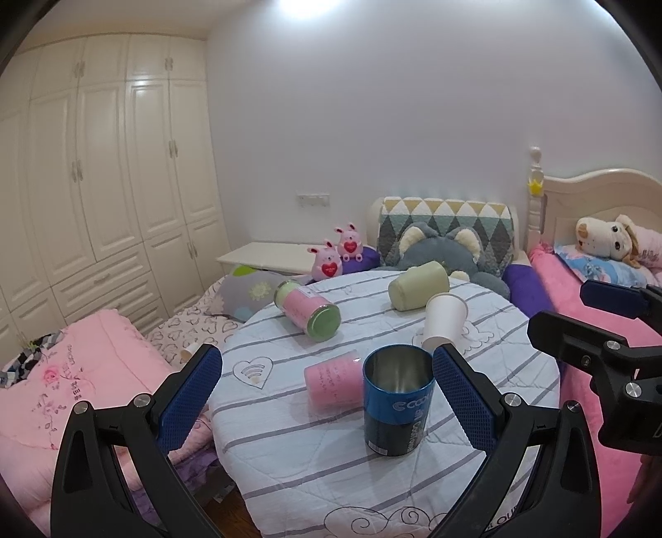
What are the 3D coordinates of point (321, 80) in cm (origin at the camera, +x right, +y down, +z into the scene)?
(-2.4, -112.8, 120.2)

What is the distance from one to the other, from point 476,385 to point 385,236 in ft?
3.808

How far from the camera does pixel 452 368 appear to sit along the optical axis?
0.290 ft

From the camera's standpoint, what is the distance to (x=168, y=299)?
1675 mm

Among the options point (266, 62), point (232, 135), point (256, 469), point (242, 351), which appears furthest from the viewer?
point (232, 135)

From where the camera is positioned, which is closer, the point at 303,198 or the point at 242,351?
the point at 242,351

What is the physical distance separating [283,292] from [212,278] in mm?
1811

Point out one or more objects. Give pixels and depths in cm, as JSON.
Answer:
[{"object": "pale pink plastic cup", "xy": [334, 379], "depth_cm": 26.4}]

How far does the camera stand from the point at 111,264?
1.249 m

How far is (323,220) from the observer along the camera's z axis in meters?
1.606

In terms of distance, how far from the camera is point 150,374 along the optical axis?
0.609 meters

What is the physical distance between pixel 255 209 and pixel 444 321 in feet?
5.777

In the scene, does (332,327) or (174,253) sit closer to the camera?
(332,327)

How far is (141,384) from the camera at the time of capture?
0.549m

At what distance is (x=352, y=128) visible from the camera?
4.127 ft

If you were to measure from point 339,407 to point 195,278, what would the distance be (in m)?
1.933

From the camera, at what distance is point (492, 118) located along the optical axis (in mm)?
867

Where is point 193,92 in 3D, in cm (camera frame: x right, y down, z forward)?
(-109.0, -147.5, 151.1)
